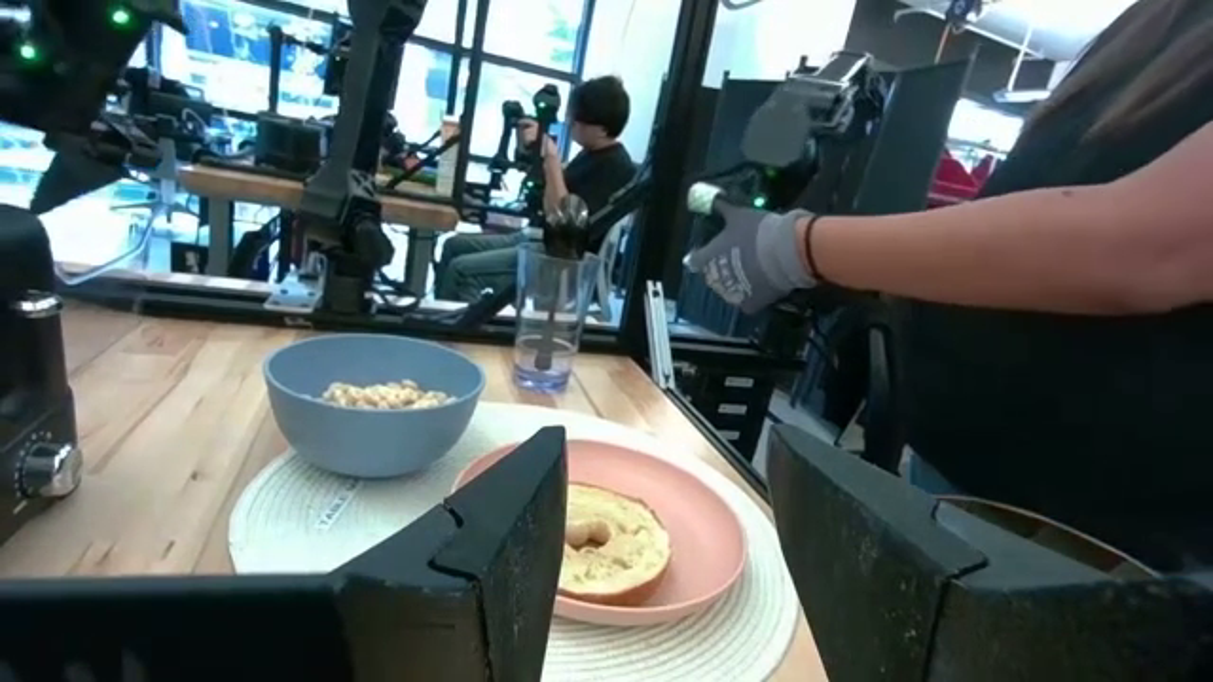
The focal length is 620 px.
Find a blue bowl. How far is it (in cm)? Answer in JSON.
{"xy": [368, 444], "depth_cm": 39.5}
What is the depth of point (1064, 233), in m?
0.387
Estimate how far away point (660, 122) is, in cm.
78.1
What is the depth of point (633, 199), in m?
0.778
